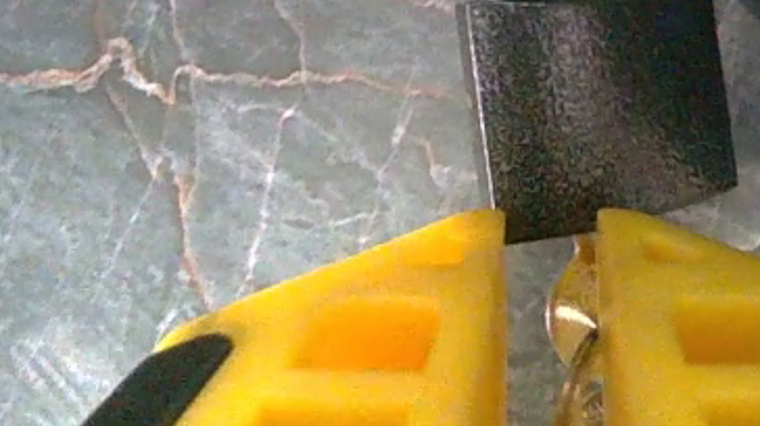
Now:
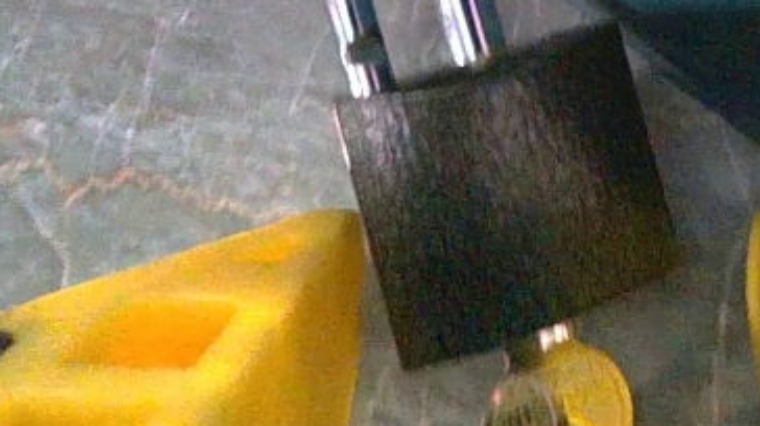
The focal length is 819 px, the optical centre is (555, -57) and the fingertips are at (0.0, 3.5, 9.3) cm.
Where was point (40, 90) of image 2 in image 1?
out of view
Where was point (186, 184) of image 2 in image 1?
out of view
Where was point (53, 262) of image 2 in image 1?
[291, 38]
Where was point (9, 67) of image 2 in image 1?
out of view
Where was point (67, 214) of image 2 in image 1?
[302, 1]
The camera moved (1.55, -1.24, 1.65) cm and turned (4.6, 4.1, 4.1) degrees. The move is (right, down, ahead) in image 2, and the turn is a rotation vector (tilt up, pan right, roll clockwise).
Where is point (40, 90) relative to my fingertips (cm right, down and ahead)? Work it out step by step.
Match in image 1: out of view, so can't triangulate
Estimated depth ≈ 10.7 cm
Right of the camera = (x − centre x) × depth / focal length = (40 − 555) × 10.7 / 819 = -6.7 cm
Down from the camera = (y − centre y) × depth / focal length = (90 − (-57)) × 10.7 / 819 = 1.9 cm
Offset = (right, down, depth) − fingertips = (-6.7, 1.9, 10.7) − (0.0, 3.5, 9.3) = (-6.7, -1.6, 1.4) cm
Between the fingers? no
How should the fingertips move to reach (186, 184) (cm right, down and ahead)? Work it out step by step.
Match in image 1: out of view, so can't triangulate
Estimated depth ≈ 10.2 cm
Right of the camera = (x − centre x) × depth / focal length = (186 − 555) × 10.2 / 819 = -4.6 cm
Down from the camera = (y − centre y) × depth / focal length = (184 − (-57)) × 10.2 / 819 = 3.0 cm
Offset = (right, down, depth) − fingertips = (-4.6, 3.0, 10.2) − (0.0, 3.5, 9.3) = (-4.6, -0.5, 0.9) cm
Between the fingers? maybe
